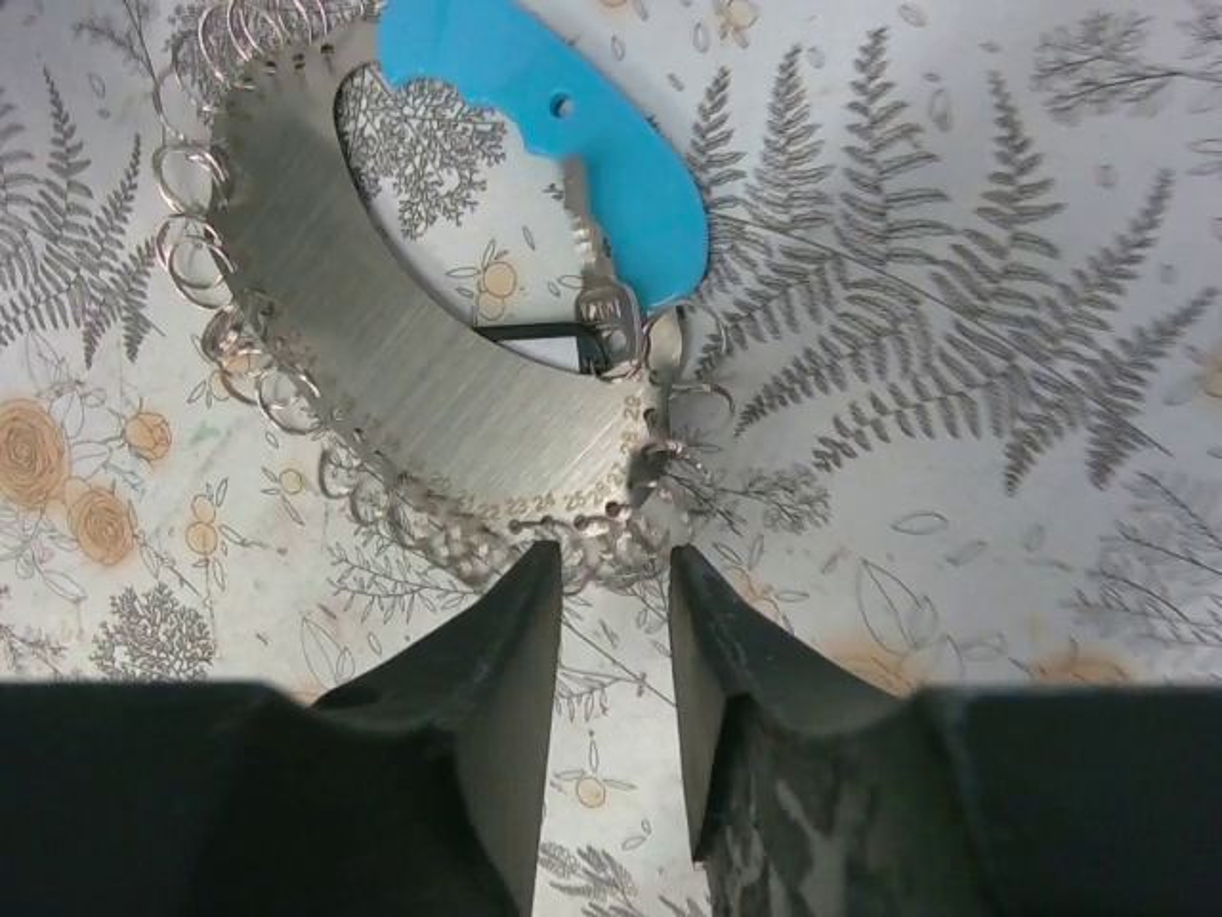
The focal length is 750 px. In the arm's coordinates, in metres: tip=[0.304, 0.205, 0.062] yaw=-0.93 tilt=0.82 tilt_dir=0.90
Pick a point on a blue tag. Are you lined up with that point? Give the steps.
Blue tag: pixel (503, 58)
Going straight down, the gripper lands at: (671, 518)
Gap right in the picture ≈ -0.044 m
Gap up in the picture ≈ 0.121 m
Picture right, in the arm's axes = (cos(yaw), sin(yaw)) = (cos(-0.93), sin(-0.93)) = (0.598, -0.802)
Picture up, in the arm's axes = (-sin(yaw), cos(yaw)) = (0.802, 0.598)
Move = gap right × picture right + gap up × picture up = -0.044 × (0.598, -0.802) + 0.121 × (0.802, 0.598) = (0.071, 0.108) m
New position = tip + move = (0.304, 0.205) + (0.071, 0.108) = (0.375, 0.313) m
Length of the move = √(0.071² + 0.108²) = 0.129 m
Lined up (within 0.02 m)? 0.129 ≥ 0.02, so no
